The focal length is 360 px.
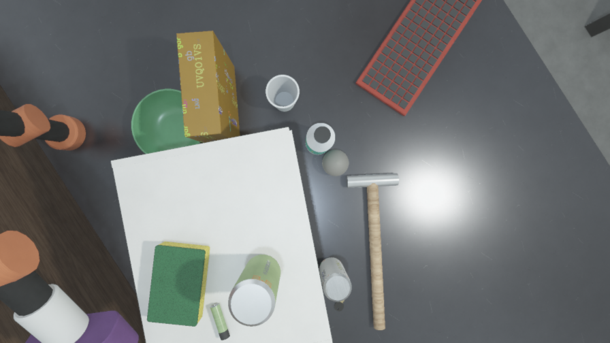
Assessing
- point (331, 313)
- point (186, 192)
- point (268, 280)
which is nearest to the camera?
point (268, 280)

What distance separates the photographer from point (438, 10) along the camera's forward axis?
2.590 feet

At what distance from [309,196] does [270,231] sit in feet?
0.89

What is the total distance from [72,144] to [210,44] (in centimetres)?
40.1

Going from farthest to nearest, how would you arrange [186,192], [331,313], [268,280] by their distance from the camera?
[331,313] → [186,192] → [268,280]

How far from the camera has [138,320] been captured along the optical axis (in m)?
1.09

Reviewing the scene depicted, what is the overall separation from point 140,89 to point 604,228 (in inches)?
42.44

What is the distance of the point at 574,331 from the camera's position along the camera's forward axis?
2.649ft

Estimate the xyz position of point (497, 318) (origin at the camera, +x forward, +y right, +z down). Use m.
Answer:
(0.804, 0.428, 0.326)

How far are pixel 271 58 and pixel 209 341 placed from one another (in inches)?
22.53

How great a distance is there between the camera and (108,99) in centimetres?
79.2

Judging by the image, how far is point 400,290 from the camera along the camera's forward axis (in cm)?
80.1

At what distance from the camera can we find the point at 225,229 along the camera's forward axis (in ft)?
1.75

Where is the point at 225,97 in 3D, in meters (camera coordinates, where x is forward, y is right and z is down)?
(0.663, -0.145, -0.135)

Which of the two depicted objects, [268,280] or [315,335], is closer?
[268,280]

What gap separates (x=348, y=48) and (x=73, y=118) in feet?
2.00

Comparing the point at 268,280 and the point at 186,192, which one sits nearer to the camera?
the point at 268,280

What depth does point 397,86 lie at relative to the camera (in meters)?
0.79

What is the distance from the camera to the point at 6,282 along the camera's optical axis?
40.8 centimetres

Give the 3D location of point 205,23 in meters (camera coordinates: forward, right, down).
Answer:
(0.797, -0.218, -0.327)

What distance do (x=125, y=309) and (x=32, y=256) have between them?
2.398 feet

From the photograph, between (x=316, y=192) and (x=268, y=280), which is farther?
(x=316, y=192)

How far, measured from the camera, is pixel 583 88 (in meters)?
1.47
